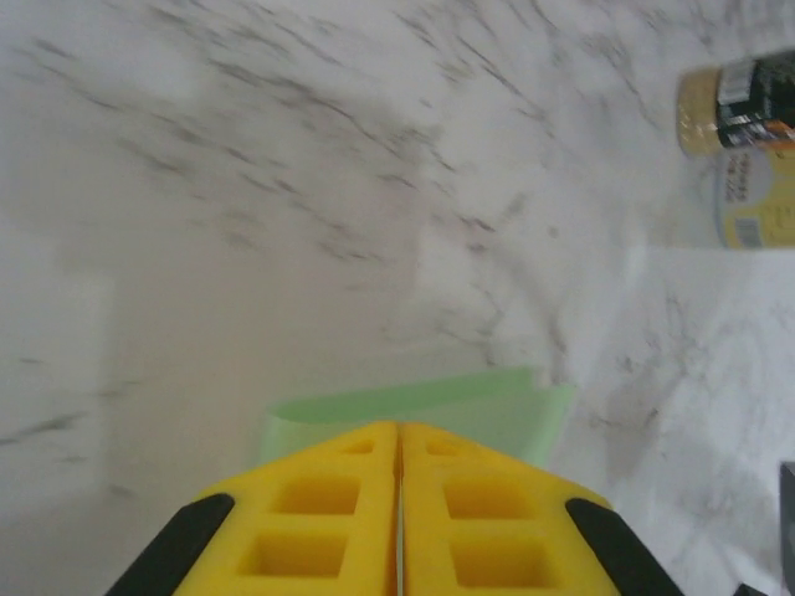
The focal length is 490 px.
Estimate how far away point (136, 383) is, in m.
0.08
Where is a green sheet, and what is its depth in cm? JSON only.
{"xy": [495, 409], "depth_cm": 15.0}
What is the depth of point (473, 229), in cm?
13.5
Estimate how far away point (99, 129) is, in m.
0.07
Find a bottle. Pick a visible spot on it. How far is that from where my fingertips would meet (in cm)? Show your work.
Where the fingertips would meet: at (400, 447), depth ≈ 9.5 cm
Bottle: at (738, 104), depth ≈ 20.0 cm
Forward = object depth − fingertip depth = 20.0 − 9.5 = 10.5 cm
Right of the fingertips ≈ 14.2 cm
Down from the fingertips ≈ -10.9 cm
Total distance = √(forward² + right² + down²) = √(10.5² + 14.2² + (-10.9)²) = 20.8 cm
